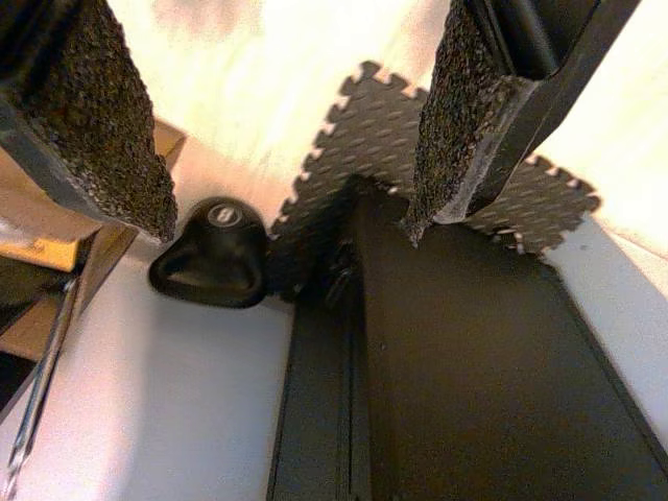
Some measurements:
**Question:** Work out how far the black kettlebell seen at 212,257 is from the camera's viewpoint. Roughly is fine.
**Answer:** approximately 0.81 m

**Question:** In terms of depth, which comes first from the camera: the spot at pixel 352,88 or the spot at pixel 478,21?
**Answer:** the spot at pixel 478,21

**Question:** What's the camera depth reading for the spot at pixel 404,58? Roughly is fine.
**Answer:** approximately 0.71 m

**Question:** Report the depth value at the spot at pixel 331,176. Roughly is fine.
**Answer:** approximately 0.84 m

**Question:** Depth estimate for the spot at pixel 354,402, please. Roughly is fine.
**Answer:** approximately 0.47 m

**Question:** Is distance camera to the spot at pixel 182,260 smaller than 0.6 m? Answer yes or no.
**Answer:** no

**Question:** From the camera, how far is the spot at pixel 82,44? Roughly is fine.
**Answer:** approximately 0.07 m

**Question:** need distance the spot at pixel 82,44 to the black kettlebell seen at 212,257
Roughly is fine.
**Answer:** approximately 0.77 m

